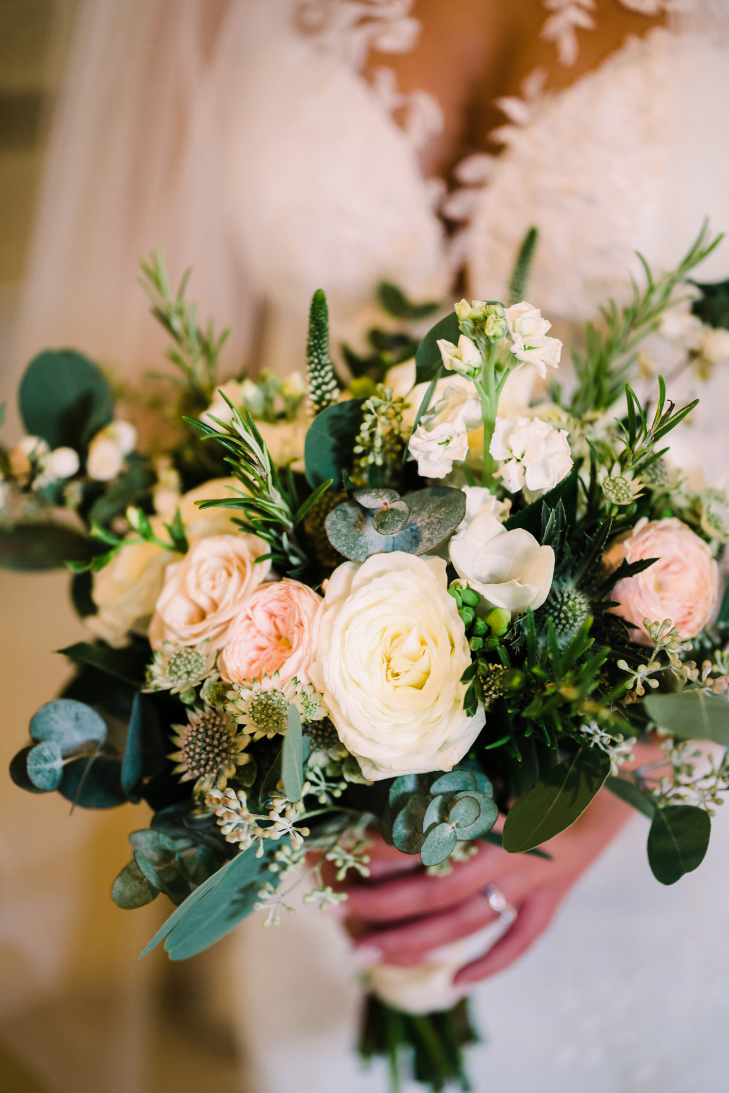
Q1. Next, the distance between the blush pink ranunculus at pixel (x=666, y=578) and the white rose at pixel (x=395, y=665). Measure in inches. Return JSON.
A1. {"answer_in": 5.1}

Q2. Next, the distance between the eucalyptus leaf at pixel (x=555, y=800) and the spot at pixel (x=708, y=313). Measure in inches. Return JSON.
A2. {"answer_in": 12.1}

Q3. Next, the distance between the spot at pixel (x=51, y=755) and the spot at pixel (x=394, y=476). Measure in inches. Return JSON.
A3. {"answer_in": 8.6}

